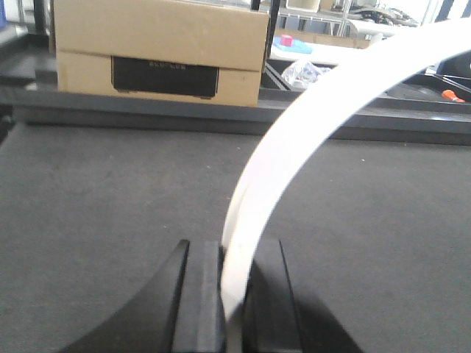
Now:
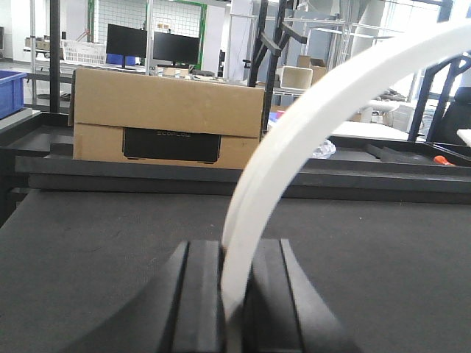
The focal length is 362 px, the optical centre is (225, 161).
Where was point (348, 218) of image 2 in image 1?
[350, 160]
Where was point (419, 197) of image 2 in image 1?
[424, 137]
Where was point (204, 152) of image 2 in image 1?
[200, 86]
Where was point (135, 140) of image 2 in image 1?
[124, 71]
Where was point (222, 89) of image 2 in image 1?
[221, 13]
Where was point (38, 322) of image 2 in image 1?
[27, 271]
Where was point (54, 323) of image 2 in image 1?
[43, 273]
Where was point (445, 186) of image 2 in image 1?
[453, 126]
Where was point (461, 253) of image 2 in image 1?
[463, 198]
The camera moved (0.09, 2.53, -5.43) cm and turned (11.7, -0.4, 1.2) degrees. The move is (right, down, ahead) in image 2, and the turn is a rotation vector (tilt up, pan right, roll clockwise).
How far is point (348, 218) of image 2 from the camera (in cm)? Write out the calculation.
In image 1: (350, 160)
Lens distortion: small
Corrected for the turn = (350, 160) rotated by (-11.7, 0.4, -1.2) degrees = (356, 232)
Disparity in y = 232 - 218 = 14 px
Pixels from centre = 232 - 161 = 71 px
Depth = (focal length × move down - pixels from centre × move ahead) / disparity = (362 × 2.53 - 71 × (-5.43)) / 14 = (915.86 - (-385.53)) / 14 = 1301.39 / 14 = 93.0 cm
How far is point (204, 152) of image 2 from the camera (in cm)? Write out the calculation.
In image 1: (200, 86)
Lens distortion: small
Corrected for the turn = (200, 86) rotated by (-11.7, 0.4, -1.2) degrees = (202, 161)
Disparity in y = 161 - 152 = 9 px, too small to triangulate
Depth ≈ 96.7 cm
